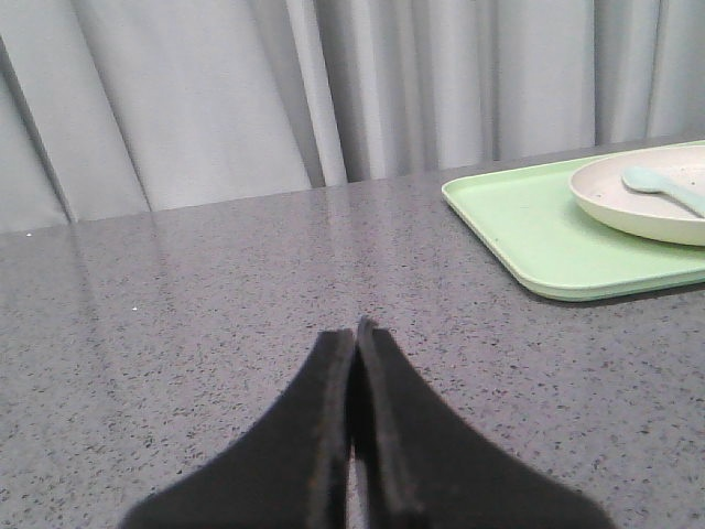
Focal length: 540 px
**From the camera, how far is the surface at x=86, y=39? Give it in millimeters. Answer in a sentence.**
The camera is separated from the surface at x=86, y=39 by 575 mm.

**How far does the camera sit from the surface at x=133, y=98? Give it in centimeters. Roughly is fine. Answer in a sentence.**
The camera is separated from the surface at x=133, y=98 by 60 cm.

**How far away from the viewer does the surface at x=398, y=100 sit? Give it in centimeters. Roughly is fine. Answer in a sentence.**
The estimated depth of the surface at x=398, y=100 from the camera is 64 cm.

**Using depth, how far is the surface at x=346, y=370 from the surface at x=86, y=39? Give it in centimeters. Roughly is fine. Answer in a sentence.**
A straight line from the surface at x=346, y=370 to the surface at x=86, y=39 would be 60 cm long.

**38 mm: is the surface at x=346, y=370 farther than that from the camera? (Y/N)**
Y.

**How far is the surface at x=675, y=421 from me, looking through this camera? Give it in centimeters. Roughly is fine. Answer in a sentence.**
The distance from the camera to the surface at x=675, y=421 is 22 cm.

